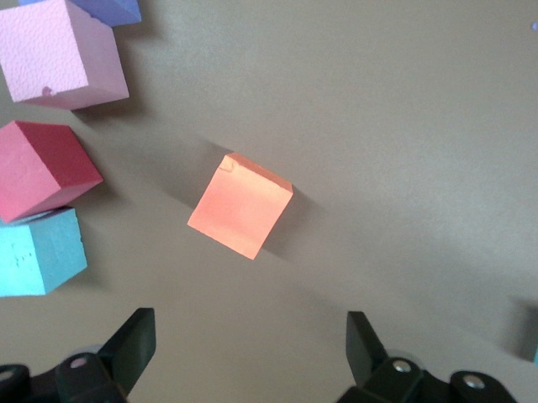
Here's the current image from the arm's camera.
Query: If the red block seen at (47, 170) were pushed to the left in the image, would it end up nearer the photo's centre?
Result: no
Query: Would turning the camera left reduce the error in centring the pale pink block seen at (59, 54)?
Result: yes
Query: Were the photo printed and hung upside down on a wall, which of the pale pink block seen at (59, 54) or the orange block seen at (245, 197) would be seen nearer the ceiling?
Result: the orange block
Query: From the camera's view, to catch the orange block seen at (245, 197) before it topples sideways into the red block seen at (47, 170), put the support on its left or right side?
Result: left
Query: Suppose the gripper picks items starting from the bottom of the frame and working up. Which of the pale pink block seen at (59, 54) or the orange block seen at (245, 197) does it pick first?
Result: the orange block
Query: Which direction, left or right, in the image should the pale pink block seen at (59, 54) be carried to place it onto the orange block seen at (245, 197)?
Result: right
